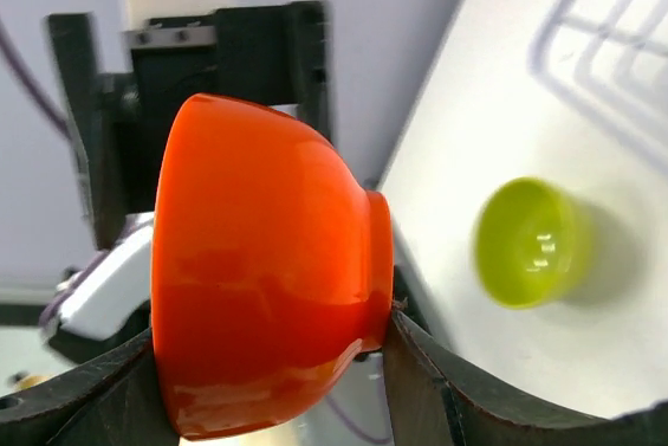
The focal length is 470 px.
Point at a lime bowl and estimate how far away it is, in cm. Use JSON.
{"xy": [533, 236], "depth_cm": 42.3}
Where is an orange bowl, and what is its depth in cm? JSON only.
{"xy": [273, 256], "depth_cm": 10.7}
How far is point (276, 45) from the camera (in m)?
0.245
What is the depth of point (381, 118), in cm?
74.2
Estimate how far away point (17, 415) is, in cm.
6.5
